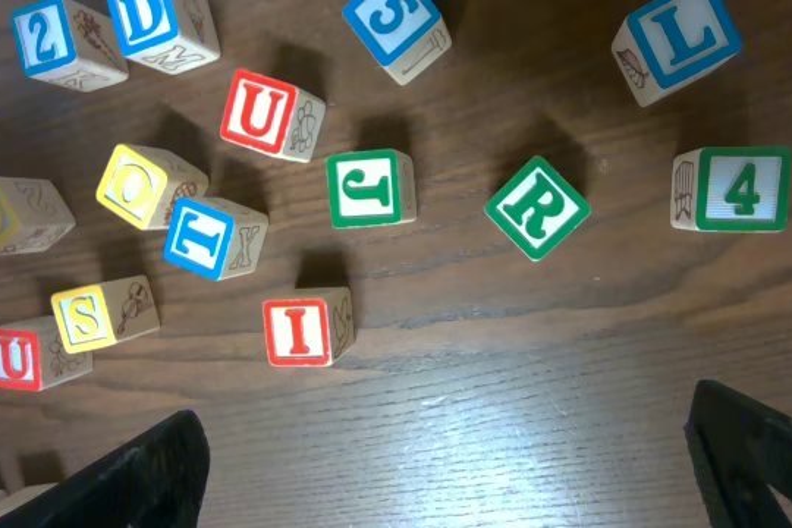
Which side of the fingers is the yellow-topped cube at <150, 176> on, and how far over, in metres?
left: 0.126 m
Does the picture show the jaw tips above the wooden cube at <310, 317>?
nope
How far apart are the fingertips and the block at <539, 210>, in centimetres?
11.0 cm
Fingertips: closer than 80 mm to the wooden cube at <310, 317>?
nope
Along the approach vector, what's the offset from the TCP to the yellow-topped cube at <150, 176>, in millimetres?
134 mm
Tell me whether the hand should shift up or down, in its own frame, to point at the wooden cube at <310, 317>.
down
